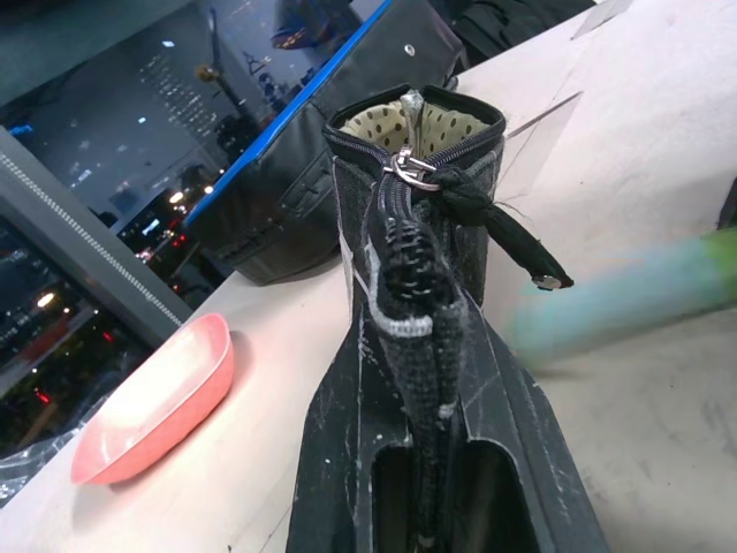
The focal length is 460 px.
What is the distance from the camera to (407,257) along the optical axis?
0.209ft

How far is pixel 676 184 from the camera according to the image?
0.213 meters

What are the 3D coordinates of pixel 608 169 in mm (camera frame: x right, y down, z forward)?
(138, -61, 260)

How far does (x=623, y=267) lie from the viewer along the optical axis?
0.189m

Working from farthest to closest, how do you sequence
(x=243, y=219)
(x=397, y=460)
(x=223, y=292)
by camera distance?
(x=223, y=292)
(x=243, y=219)
(x=397, y=460)

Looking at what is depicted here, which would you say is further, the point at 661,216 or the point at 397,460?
the point at 661,216

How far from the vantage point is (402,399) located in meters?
0.064

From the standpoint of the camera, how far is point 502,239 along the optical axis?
0.312ft

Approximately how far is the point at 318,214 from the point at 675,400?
284 mm

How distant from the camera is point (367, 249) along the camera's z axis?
7.5cm

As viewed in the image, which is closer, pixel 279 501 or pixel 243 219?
pixel 279 501

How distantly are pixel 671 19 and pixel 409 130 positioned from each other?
350 mm

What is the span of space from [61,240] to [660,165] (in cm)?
86.2

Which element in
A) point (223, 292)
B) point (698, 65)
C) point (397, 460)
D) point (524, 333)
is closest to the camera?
point (397, 460)

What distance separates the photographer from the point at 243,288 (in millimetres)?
540

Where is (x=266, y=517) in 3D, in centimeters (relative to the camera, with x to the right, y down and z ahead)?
(-4.8, 11.5, 21.3)

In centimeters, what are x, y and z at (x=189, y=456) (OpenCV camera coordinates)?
(-12.2, 12.4, 30.7)

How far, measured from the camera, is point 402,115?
16.6 centimetres

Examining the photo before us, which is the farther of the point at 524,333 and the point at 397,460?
the point at 524,333

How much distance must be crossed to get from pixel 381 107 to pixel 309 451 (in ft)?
0.453

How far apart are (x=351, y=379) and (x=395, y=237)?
2.2 cm

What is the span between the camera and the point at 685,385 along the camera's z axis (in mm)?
139

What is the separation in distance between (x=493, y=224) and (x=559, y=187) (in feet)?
0.689
